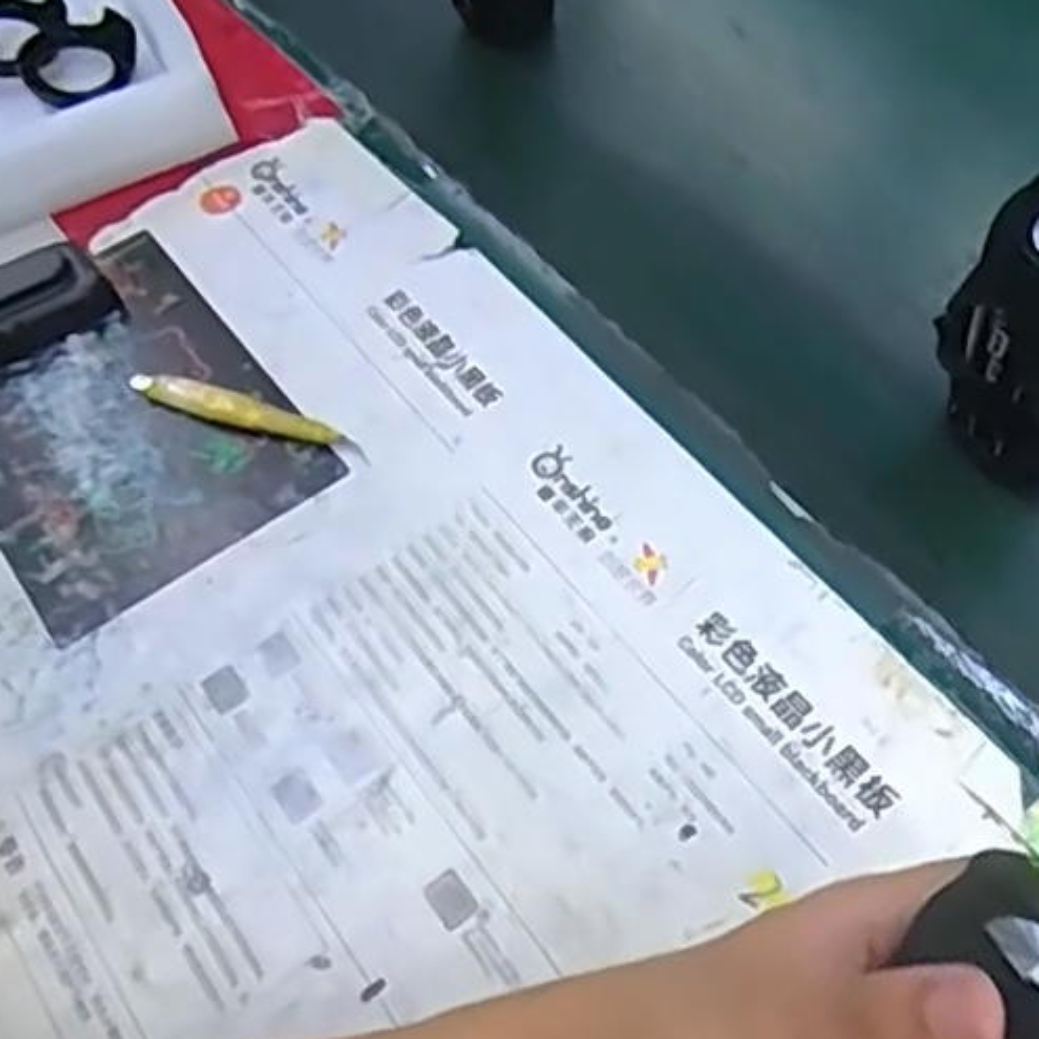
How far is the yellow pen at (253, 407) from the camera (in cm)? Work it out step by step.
Edge pixels: (129, 381), (351, 442)
Physical size across the view ≈ 11.1 cm
Apparent size = √((351 − 129)² + (442 − 381)²) = 230 px
Focal length ≈ 1190 px
Distance = focal length × physical size ÷ apparent size = 1190 × 11.1 ÷ 230 = 57.4 cm
